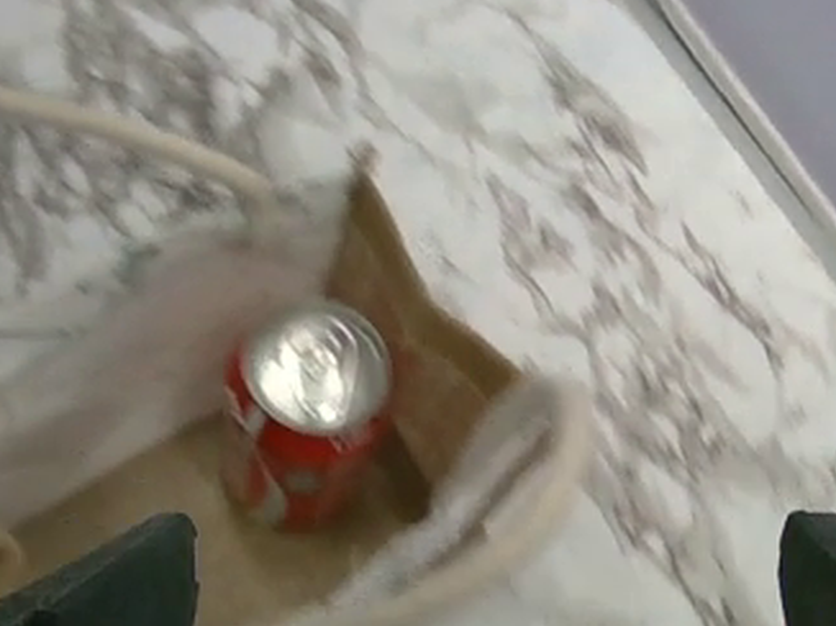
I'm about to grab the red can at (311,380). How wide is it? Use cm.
5.9 cm
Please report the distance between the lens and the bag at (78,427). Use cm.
39.3 cm
